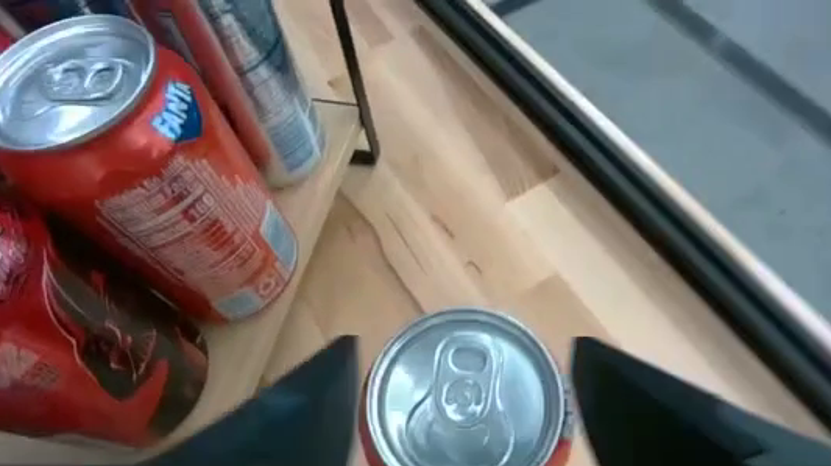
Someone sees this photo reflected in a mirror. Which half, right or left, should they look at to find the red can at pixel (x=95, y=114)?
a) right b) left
a
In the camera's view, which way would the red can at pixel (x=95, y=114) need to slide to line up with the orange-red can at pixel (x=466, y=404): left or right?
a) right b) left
a
